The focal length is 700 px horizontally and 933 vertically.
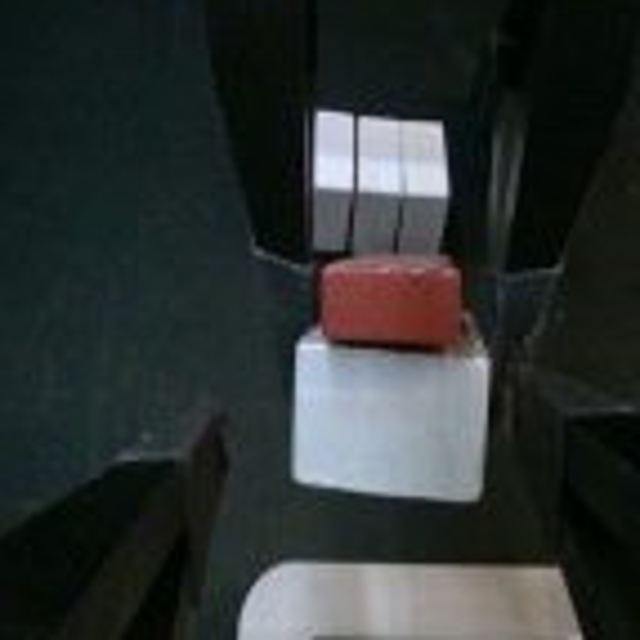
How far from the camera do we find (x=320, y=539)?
0.281m

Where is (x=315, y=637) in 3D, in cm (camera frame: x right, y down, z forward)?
(-0.1, 8.2, 24.2)

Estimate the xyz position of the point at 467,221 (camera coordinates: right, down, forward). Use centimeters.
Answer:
(7.7, -3.8, 36.2)

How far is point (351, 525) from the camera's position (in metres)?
0.284

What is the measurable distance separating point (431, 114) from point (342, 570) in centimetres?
21.9

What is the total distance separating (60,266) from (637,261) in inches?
11.18

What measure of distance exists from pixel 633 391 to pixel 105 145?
27.6 centimetres

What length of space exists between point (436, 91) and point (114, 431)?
0.755ft

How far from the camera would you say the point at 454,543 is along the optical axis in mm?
282

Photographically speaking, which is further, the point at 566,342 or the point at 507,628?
the point at 566,342

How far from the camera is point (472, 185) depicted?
1.220 feet

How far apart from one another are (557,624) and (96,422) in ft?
0.632

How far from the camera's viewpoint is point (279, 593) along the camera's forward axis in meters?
0.248

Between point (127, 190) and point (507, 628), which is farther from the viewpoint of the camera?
point (127, 190)

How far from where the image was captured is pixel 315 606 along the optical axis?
0.247 m

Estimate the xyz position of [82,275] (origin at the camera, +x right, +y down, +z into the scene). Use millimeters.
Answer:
(-110, -16, 332)

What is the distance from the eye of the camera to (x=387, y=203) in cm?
34.1

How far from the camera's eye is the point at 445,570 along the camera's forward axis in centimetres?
25.5

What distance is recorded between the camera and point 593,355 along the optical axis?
1.061 feet

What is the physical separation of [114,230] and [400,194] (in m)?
0.139
